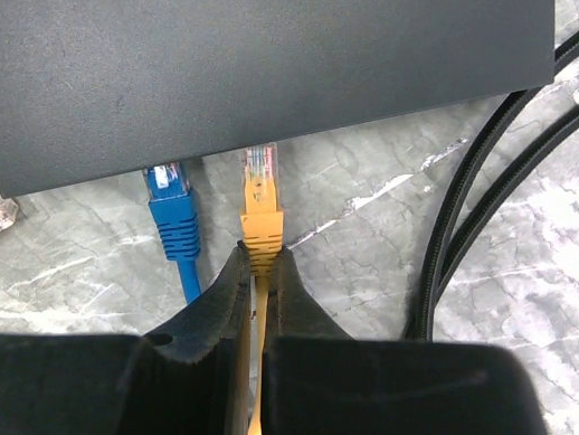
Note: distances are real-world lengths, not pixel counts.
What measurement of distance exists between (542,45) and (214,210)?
0.110 metres

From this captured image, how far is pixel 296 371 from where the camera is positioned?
0.108 ft

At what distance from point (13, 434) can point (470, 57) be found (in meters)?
0.126

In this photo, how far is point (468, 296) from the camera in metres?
0.175

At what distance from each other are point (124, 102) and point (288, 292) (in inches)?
2.57

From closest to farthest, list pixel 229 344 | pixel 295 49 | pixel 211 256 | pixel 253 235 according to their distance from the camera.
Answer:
1. pixel 229 344
2. pixel 295 49
3. pixel 253 235
4. pixel 211 256

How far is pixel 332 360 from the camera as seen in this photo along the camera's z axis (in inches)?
1.32

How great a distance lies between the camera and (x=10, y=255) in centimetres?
15.0

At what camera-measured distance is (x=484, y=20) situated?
0.116 meters

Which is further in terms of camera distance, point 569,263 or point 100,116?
point 569,263

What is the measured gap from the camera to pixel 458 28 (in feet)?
0.381

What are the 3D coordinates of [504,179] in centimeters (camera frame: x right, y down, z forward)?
(7.6, -1.4, 15.7)

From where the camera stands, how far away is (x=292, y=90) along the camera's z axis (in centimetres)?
11.7

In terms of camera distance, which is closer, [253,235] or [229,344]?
[229,344]

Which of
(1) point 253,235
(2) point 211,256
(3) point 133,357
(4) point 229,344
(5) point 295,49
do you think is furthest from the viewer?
(2) point 211,256

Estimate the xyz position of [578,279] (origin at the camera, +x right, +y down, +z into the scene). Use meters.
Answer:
(0.115, 0.024, 0.178)

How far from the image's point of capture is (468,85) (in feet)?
0.399

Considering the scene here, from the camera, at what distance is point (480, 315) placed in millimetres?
179

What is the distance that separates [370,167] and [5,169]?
11.1cm

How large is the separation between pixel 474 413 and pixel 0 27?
128 mm

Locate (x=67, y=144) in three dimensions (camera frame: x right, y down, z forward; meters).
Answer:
(-0.060, -0.020, 0.116)

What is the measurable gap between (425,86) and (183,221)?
0.081 m

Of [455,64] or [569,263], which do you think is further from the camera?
[569,263]
